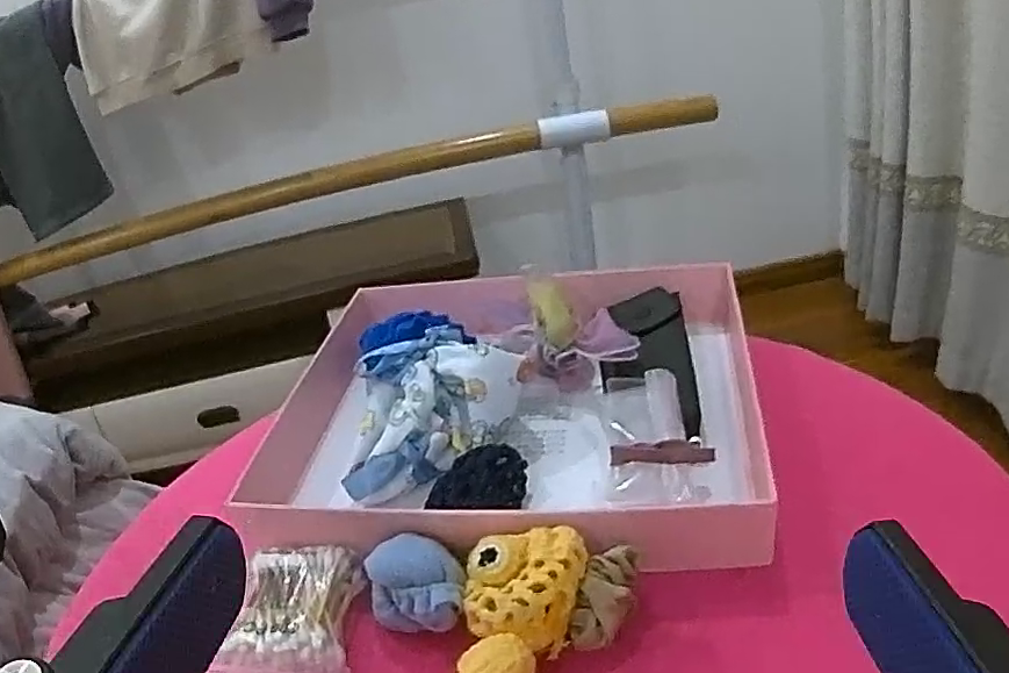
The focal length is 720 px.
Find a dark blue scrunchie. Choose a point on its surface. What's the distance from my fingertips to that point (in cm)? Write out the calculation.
Where the fingertips would meet: pixel (544, 523), depth ≈ 12.9 cm
Dark blue scrunchie: pixel (480, 478), depth ≈ 38.4 cm
Forward = object depth - fingertip depth = 38.4 - 12.9 = 25.5 cm
Right of the fingertips ≈ -3.3 cm
Down from the fingertips ≈ 4.7 cm
Straight-line distance = sqrt(forward^2 + right^2 + down^2) = sqrt(25.5^2 + (-3.3)^2 + 4.7^2) = 26.1 cm
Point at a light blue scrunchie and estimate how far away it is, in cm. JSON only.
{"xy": [408, 582], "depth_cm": 31.3}
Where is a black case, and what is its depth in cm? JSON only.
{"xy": [651, 338], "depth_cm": 47.1}
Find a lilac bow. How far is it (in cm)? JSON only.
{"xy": [576, 357], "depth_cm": 46.8}
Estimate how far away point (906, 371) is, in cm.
154.2
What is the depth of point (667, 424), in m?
0.371
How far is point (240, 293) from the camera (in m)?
1.403
